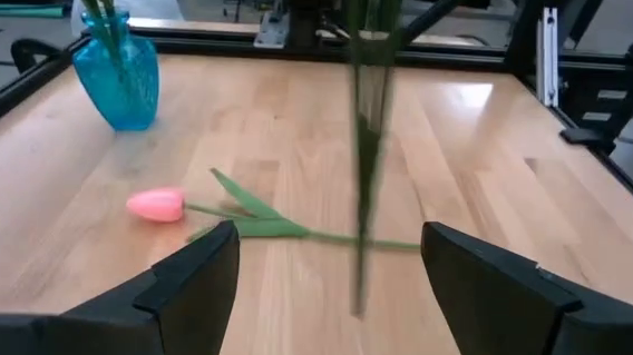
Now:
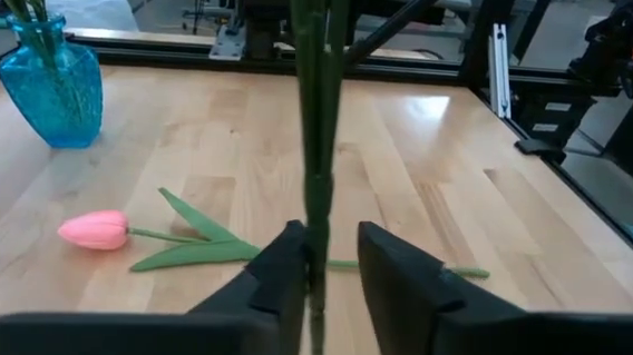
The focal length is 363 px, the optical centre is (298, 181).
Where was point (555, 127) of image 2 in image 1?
[607, 116]
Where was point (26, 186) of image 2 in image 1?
[95, 164]
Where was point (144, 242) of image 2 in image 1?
[197, 216]
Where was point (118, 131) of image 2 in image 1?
[172, 116]
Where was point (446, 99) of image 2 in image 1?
[489, 87]
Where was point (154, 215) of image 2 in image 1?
[205, 192]
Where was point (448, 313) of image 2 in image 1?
on the gripper
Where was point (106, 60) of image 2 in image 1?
[160, 49]
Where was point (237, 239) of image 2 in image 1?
[281, 217]
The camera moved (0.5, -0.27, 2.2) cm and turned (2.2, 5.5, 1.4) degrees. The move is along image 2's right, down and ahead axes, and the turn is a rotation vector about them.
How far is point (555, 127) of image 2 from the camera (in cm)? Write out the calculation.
In image 1: (607, 116)
Lens distortion: small
With the camera's turn undone = (607, 116) rotated by (-2.2, -5.5, -1.4) degrees = (548, 128)
Shift in x = 548 - 555 = -7 px, too small to triangulate
Estimated depth ~ 66.3 cm
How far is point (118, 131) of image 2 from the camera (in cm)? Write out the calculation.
In image 1: (172, 116)
Lens distortion: small
With the camera's turn undone = (172, 116) rotated by (-2.2, -5.5, -1.4) degrees = (131, 132)
Shift in x = 131 - 118 = 13 px
Pixels from centre = 131 - 298 = -167 px
Depth = (focal length * move right - pixels from centre * move ahead) / shift = (363 * 0.5 - (-167) * 2.2) / 13 = (181.5 - (-367.4)) / 13 = 548.9 / 13 = 42.2 cm
